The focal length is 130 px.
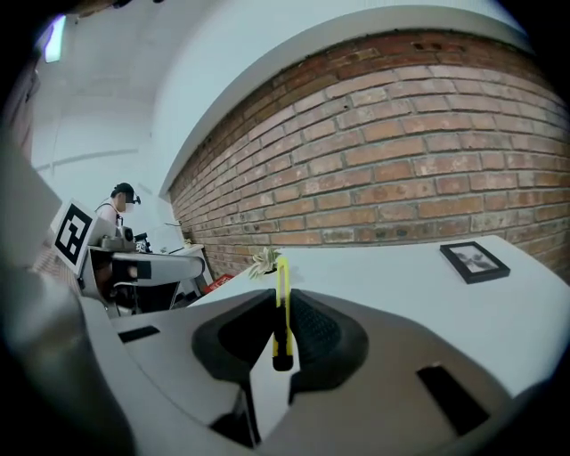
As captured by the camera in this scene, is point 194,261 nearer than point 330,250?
Yes

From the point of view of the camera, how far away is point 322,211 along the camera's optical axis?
43.9 centimetres

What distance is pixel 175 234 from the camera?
3.123ft

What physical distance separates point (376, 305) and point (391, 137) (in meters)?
0.408

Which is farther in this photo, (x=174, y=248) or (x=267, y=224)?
(x=174, y=248)

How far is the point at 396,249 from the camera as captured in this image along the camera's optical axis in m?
0.306

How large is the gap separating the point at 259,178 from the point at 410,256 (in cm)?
57.8

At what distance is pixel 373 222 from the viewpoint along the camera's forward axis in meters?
0.356

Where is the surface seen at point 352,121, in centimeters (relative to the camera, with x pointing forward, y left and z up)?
(31.3, -19.6, 30.8)

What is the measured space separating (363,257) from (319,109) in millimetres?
476

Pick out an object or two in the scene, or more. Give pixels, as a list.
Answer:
- utility knife (281, 285)

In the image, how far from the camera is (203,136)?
62.3cm

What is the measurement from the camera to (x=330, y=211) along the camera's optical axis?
16.63 inches

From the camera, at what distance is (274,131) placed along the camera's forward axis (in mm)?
453

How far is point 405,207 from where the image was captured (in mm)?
298

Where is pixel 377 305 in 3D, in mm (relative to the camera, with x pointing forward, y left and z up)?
(171, -145, -126)

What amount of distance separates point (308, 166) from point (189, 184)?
1.040 metres

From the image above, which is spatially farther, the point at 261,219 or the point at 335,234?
the point at 261,219
